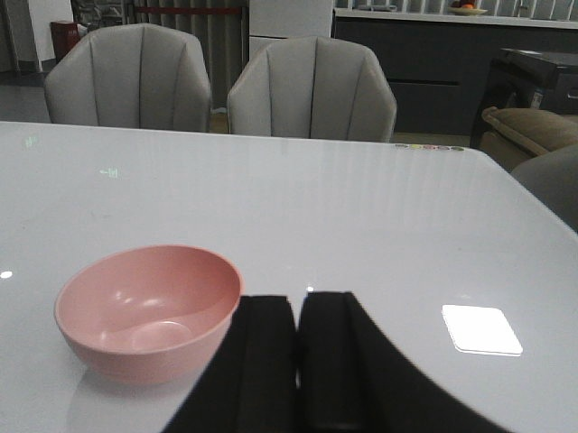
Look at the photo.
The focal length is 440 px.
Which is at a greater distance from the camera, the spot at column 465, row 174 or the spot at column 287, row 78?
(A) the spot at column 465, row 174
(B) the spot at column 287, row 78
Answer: (B) the spot at column 287, row 78
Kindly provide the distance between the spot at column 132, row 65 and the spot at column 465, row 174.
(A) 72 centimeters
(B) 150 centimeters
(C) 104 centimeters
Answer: (C) 104 centimeters
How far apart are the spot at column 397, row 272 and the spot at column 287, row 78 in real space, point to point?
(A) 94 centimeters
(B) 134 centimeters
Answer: (A) 94 centimeters
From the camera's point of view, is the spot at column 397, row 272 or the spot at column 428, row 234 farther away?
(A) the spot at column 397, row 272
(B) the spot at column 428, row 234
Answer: (B) the spot at column 428, row 234
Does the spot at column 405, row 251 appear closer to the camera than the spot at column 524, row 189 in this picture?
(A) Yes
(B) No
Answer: (A) Yes
